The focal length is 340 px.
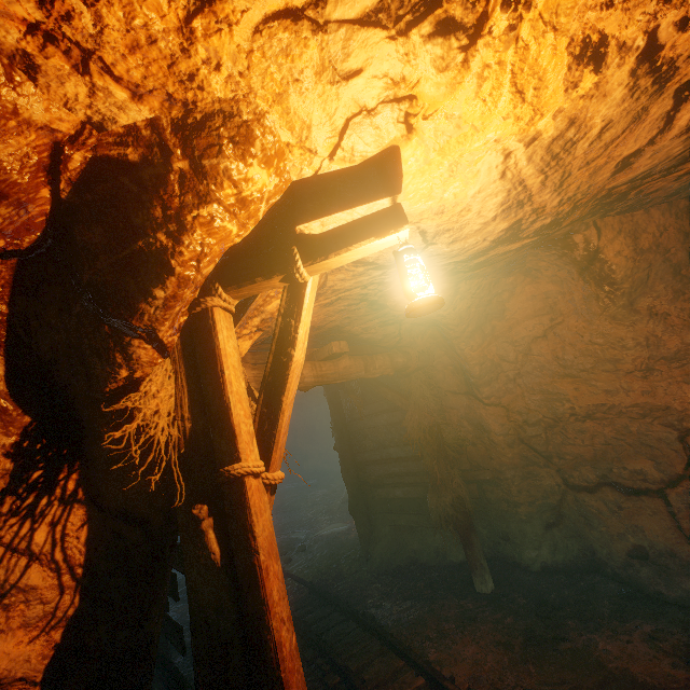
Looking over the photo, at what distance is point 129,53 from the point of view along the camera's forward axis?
1.20 meters

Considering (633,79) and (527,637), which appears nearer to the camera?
(633,79)

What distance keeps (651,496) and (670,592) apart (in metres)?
1.14

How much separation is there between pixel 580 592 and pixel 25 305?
22.8 feet

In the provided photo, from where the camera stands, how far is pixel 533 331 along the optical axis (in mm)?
5203

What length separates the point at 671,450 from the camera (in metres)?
4.19

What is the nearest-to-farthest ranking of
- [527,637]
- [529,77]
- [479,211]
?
1. [529,77]
2. [479,211]
3. [527,637]

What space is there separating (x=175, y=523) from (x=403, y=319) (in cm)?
424

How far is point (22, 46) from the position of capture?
1087 mm

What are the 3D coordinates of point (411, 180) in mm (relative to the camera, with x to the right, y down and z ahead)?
(436, -1082, 2270)

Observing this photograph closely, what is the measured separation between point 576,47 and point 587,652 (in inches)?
224

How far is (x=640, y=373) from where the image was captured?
427 cm

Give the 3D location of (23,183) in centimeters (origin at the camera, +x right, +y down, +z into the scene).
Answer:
(-134, -67, 144)

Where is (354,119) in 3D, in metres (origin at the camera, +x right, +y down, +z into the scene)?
(0.05, -1.17, 1.79)

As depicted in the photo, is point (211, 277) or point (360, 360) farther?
point (360, 360)

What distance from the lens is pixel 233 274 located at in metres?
2.18

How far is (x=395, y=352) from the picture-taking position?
5.77 meters

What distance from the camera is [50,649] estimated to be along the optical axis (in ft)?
5.75

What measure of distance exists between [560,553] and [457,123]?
6.49 m

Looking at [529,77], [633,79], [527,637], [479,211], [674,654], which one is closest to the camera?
[529,77]

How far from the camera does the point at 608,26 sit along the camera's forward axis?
1.50 m

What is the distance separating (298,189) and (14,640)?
2774mm

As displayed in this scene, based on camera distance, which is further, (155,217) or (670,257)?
(670,257)
